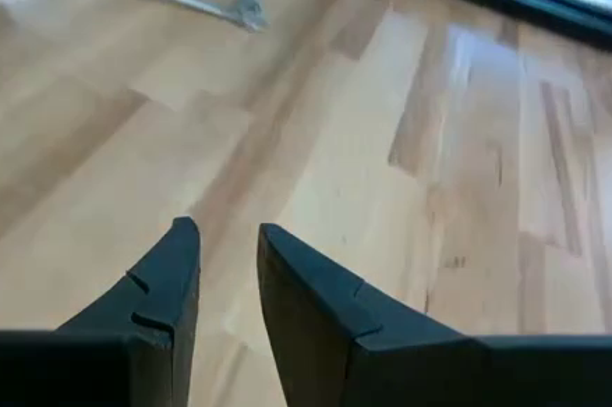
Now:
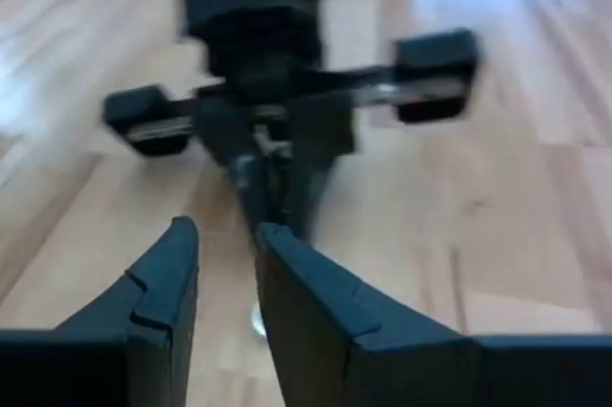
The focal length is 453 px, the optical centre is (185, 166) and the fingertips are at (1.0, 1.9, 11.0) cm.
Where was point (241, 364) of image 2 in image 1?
[239, 327]
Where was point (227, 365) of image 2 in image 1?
[228, 327]
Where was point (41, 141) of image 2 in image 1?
[85, 59]
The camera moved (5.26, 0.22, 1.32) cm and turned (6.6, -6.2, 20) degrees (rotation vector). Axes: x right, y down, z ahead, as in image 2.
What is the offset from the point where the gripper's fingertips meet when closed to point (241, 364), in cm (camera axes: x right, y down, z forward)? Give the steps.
Same point in image 1: (239, 327)
Lens distortion: small
With the camera's turn undone = (239, 327) rotated by (-6.6, 6.2, -20) degrees = (358, 353)
Parallax in x = 358 - 241 = 117 px
Pixels from centre = 358 - 185 = 173 px
Depth = (focal length × move right - pixels from centre × move ahead) / parallax = (453 × 5.26 - 173 × 1.32) / 117 = (2382.78 - 228.36) / 117 = 2154.42 / 117 = 18.4 cm
Right of the camera = (x - centre x) × depth / focal length = (241 - 185) × 18.4 / 453 = 2.3 cm
Down from the camera = (y - centre y) × depth / focal length = (364 - 166) × 18.4 / 453 = 8.0 cm
From the fingertips = (right, down, depth) - fingertips = (2.3, 8.0, 18.4) - (1.0, 1.9, 11.0) = (1.3, 6.1, 7.4) cm
Between the fingers? no
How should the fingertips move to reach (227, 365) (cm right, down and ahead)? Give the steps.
Same point in image 1: (228, 327)
Lens distortion: small
With the camera's turn undone = (228, 327) rotated by (-6.6, 6.2, -20) degrees = (347, 357)
Parallax in x = 347 - 227 = 120 px
Pixels from centre = 347 - 185 = 162 px
Depth = (focal length × move right - pixels from centre × move ahead) / parallax = (453 × 5.26 - 162 × 1.32) / 120 = (2382.78 - 213.84) / 120 = 2168.94 / 120 = 18.1 cm
Right of the camera = (x - centre x) × depth / focal length = (227 - 185) × 18.1 / 453 = 1.7 cm
Down from the camera = (y - centre y) × depth / focal length = (365 - 166) × 18.1 / 453 = 8.0 cm
From the fingertips = (right, down, depth) - fingertips = (1.7, 8.0, 18.1) - (1.0, 1.9, 11.0) = (0.7, 6.1, 7.1) cm
Between the fingers? no
